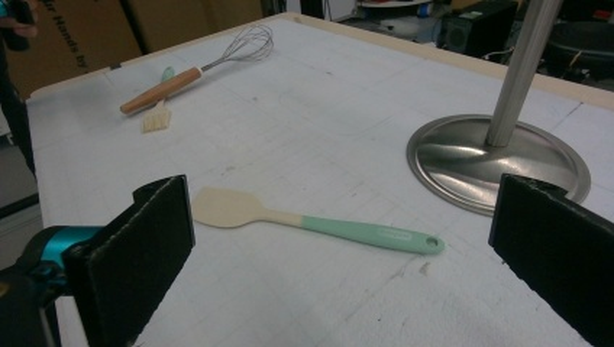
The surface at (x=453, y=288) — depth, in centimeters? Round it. Roughly 20 centimetres from the viewpoint.
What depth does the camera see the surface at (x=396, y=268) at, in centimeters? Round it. 22 centimetres or so.
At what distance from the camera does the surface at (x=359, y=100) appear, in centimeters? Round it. That's 39 centimetres.
